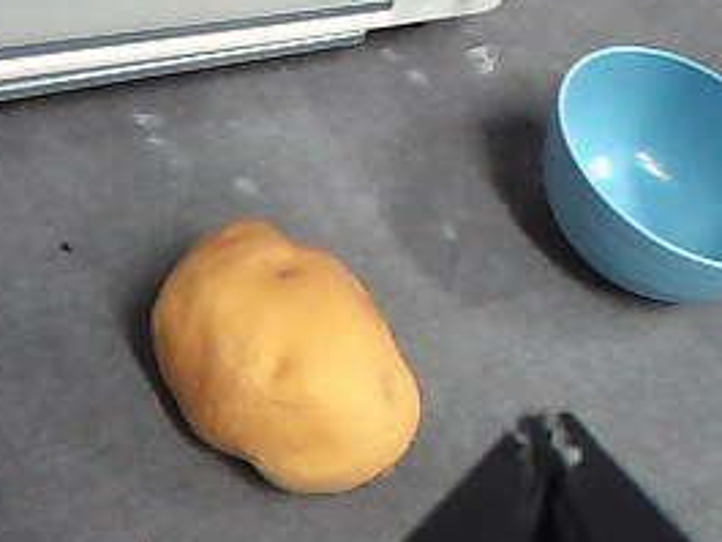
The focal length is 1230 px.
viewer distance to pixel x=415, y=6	51.3 cm.
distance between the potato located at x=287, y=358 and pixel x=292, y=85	17.9 cm.
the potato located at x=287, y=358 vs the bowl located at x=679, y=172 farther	The bowl.
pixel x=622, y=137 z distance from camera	53.8 cm.
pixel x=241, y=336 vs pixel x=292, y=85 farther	Pixel x=292, y=85.
